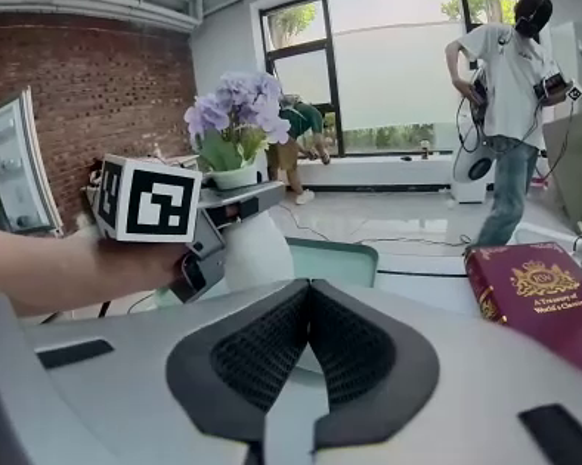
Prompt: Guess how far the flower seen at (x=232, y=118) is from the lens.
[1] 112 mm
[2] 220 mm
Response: [2] 220 mm

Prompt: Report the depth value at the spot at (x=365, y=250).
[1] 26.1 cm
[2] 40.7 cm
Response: [2] 40.7 cm

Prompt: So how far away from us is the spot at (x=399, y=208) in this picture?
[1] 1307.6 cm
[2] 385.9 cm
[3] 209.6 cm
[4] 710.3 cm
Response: [3] 209.6 cm

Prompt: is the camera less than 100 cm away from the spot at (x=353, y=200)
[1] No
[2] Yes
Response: [1] No

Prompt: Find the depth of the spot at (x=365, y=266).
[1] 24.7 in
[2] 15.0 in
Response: [2] 15.0 in

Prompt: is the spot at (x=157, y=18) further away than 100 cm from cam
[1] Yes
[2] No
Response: [1] Yes

